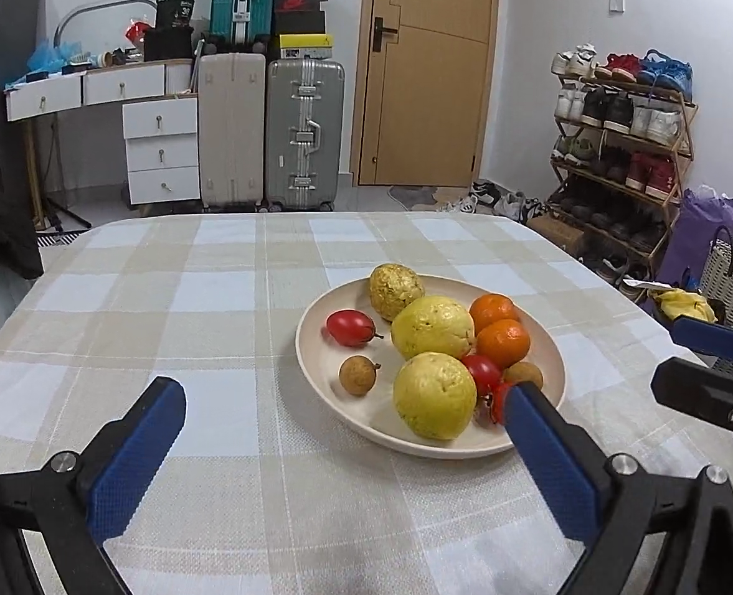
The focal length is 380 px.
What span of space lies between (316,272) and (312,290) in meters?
0.038

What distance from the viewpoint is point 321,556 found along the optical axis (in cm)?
18.2

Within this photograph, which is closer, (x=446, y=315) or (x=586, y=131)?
(x=446, y=315)

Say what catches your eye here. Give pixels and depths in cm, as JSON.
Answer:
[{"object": "suitcases", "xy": [306, 128], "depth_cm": 169.3}, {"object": "plate", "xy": [552, 358], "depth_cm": 32.1}]

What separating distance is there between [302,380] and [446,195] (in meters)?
2.505

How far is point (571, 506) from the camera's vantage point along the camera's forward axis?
69 millimetres

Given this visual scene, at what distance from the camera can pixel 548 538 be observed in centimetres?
19.5

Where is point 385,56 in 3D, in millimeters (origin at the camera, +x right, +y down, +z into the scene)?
(146, -1607, 2197)

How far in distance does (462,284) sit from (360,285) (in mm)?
113

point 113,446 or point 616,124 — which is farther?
point 616,124

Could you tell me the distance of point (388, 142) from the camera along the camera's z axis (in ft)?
8.323

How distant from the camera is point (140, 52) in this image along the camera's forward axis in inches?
58.33

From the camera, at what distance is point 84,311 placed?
32.4cm

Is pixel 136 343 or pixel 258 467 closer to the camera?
pixel 258 467

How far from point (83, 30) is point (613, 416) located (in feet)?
8.776

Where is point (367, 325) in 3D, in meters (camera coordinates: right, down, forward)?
(0.001, 0.025, 0.339)

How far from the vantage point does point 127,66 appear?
4.147 ft

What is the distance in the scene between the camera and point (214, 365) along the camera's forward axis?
30.5cm
